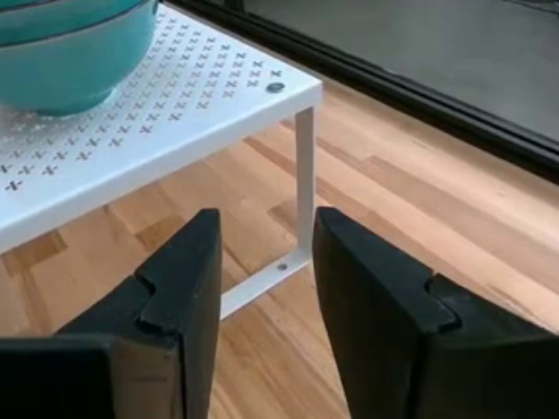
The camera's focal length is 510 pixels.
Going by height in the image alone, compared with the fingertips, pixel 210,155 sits higher.
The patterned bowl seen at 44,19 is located 14.3 centimeters from the end effector's fingertips.
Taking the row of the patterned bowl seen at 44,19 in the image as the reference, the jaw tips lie below it.
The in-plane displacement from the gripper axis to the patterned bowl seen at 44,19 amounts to 8.4 centimeters to the left and 3.0 centimeters up.
